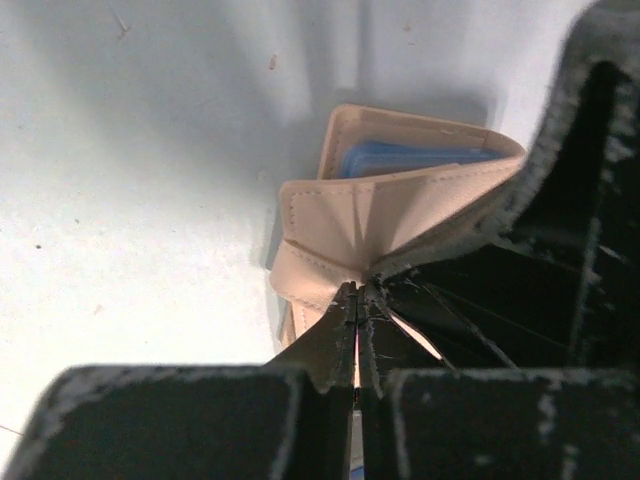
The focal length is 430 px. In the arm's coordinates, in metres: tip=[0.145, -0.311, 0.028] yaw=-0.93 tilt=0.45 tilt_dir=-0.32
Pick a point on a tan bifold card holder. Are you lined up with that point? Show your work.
Tan bifold card holder: pixel (352, 219)
Going straight down, the gripper lands at: (339, 261)
Gap right in the image ≈ 0.001 m
Gap up in the image ≈ 0.028 m
Image right, in the arm's axes = (cos(yaw), sin(yaw)) = (cos(-0.93), sin(-0.93)) = (0.598, -0.802)
Image up, in the arm's axes = (-sin(yaw), cos(yaw)) = (0.802, 0.598)
Move = gap right · image right + gap up · image up = 0.001 · (0.598, -0.802) + 0.028 · (0.802, 0.598) = (0.023, 0.016) m
Target = tip + move = (0.145, -0.311) + (0.023, 0.016) = (0.168, -0.295) m
Length of the move = √(0.023² + 0.016²) = 0.028 m
Lined up (within 0.02 m)? 0.028 ≥ 0.02, so no
